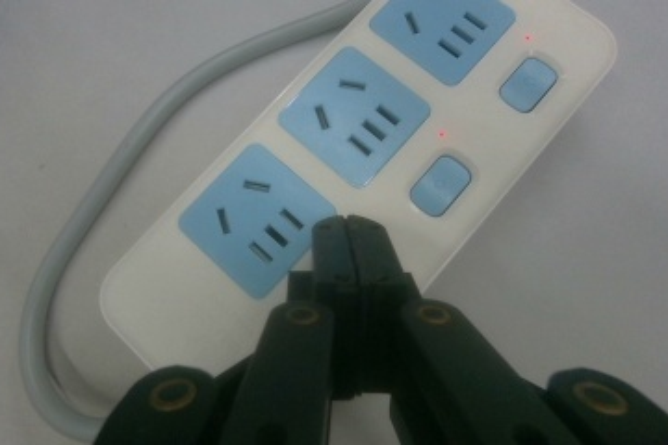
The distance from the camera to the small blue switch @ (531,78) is 0.120m.
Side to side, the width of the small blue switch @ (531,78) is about 0.011m.
